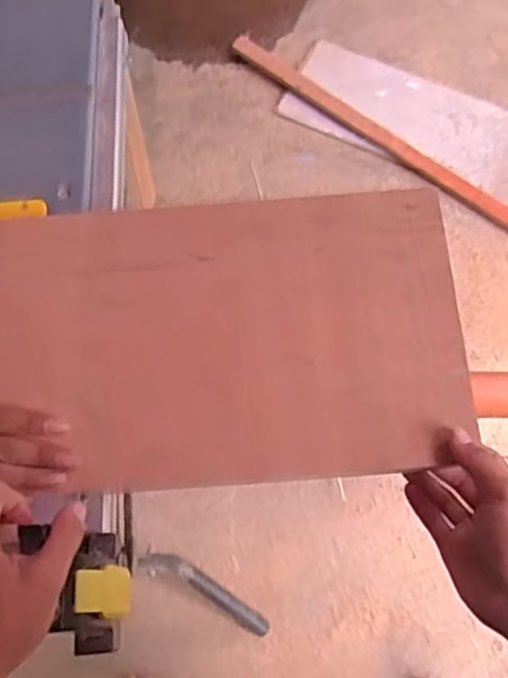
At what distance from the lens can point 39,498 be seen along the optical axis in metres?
0.537

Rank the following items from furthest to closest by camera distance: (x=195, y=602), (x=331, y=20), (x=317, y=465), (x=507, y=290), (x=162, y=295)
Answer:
1. (x=331, y=20)
2. (x=507, y=290)
3. (x=195, y=602)
4. (x=162, y=295)
5. (x=317, y=465)

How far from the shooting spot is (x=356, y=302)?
58.6cm

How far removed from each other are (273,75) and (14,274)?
1.388 m

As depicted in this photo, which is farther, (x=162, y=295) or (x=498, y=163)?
(x=498, y=163)

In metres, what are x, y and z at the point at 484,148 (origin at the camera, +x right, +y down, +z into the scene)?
(0.577, -0.478, 1.753)

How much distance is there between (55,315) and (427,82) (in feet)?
4.934

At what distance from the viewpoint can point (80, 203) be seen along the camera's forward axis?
0.682 m

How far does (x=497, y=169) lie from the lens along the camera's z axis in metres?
1.721

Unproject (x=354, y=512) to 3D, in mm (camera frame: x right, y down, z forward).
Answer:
(198, 343, 1384)

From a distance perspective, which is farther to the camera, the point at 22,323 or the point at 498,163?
the point at 498,163

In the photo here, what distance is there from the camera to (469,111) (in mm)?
1799

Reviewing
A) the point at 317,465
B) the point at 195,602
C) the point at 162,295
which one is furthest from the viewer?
the point at 195,602

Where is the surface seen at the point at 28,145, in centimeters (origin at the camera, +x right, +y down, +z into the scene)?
(-22.3, -19.2, 71.6)

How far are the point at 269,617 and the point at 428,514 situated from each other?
869mm

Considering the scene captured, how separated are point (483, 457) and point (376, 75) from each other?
1.531 metres

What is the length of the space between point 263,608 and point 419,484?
882 millimetres

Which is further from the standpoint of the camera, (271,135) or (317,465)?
(271,135)

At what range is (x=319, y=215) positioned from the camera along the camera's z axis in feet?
2.052

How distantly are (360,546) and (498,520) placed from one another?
926mm

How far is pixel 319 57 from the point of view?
187.5cm

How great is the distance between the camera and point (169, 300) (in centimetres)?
60.0

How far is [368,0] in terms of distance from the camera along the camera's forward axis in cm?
196.3
